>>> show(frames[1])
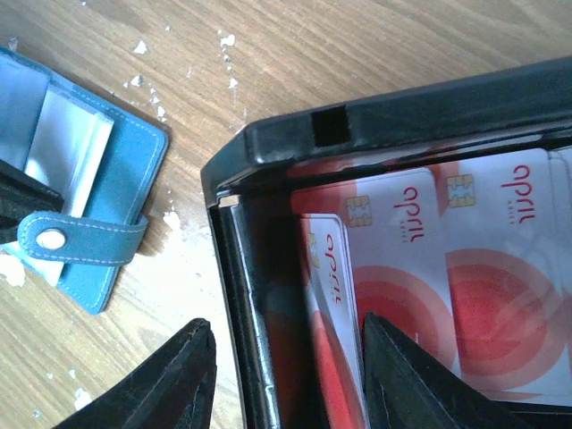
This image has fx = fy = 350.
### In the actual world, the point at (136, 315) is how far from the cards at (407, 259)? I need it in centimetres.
13.8 cm

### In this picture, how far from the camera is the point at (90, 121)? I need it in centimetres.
16.7 cm

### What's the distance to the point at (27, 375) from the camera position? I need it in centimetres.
20.7 cm

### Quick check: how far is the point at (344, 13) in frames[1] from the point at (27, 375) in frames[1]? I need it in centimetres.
26.0 cm

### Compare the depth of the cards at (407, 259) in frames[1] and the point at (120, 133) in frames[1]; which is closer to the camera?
the cards at (407, 259) in frames[1]

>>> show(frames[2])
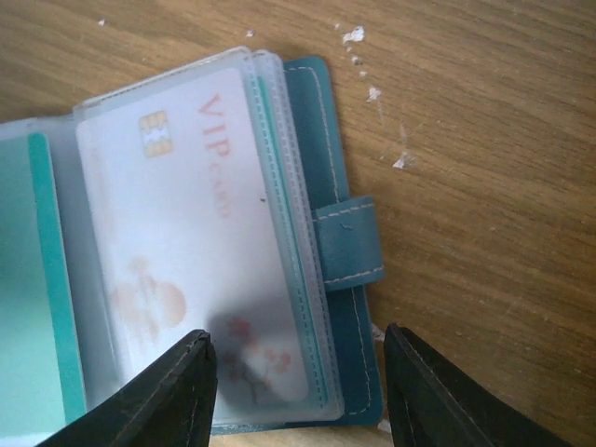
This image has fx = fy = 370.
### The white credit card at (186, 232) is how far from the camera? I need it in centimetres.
9.6 cm

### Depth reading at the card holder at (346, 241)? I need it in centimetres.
9.4 cm

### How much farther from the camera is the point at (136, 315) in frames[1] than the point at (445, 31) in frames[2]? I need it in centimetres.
7.8 cm

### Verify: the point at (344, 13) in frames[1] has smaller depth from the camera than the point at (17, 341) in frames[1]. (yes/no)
yes

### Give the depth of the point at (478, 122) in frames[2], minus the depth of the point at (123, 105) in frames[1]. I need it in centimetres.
-6.9 cm

